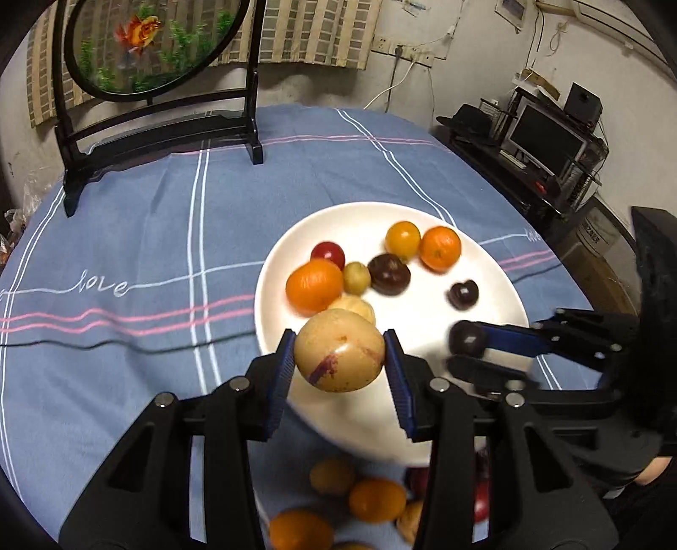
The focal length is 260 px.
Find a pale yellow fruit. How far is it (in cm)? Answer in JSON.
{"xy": [339, 349], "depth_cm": 9.5}
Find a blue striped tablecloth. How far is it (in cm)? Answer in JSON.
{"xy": [127, 237], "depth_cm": 22.3}
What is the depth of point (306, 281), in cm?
18.2
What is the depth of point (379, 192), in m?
0.344
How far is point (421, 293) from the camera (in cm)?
24.6
